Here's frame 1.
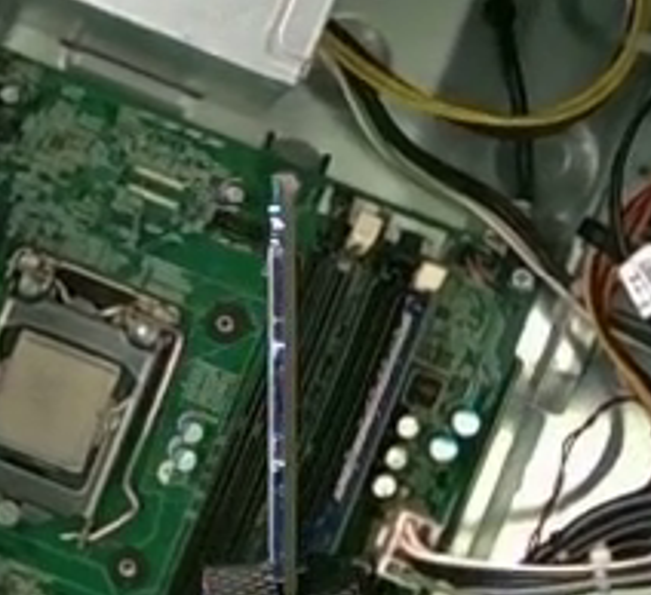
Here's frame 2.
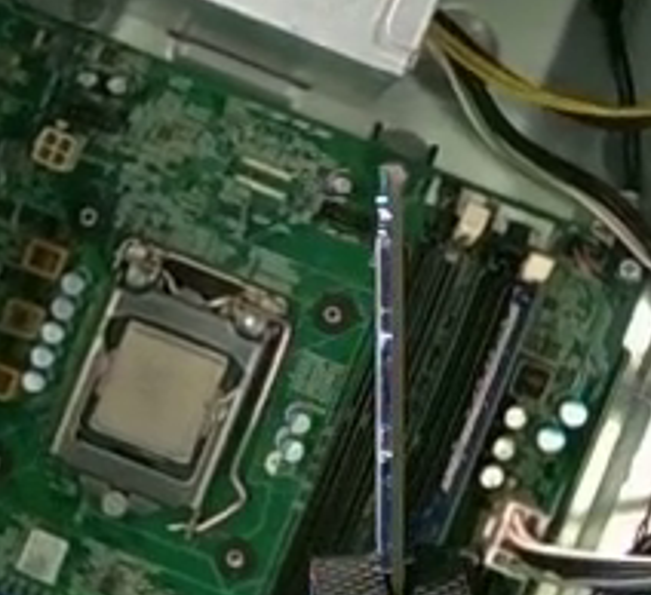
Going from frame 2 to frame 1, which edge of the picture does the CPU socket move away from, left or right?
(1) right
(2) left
1
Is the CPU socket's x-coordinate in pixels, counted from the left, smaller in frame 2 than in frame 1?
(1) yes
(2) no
2
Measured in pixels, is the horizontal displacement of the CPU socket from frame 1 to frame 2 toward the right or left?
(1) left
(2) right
2
